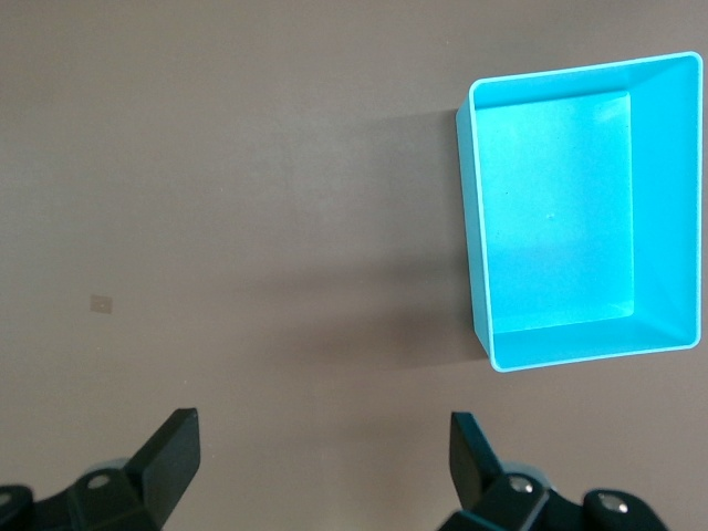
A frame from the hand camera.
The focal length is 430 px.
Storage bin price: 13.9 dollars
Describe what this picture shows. An empty bright blue rectangular bin sits at the upper right of a plain brownish surface, with two black gripper fingers reaching in from the bottom edge.
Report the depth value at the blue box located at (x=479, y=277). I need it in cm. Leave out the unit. 51.5
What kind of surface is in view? It is a smooth, plain, brownish-grey surface with soft shadows on it.
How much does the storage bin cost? The storage bin costs 13.9 dollars.
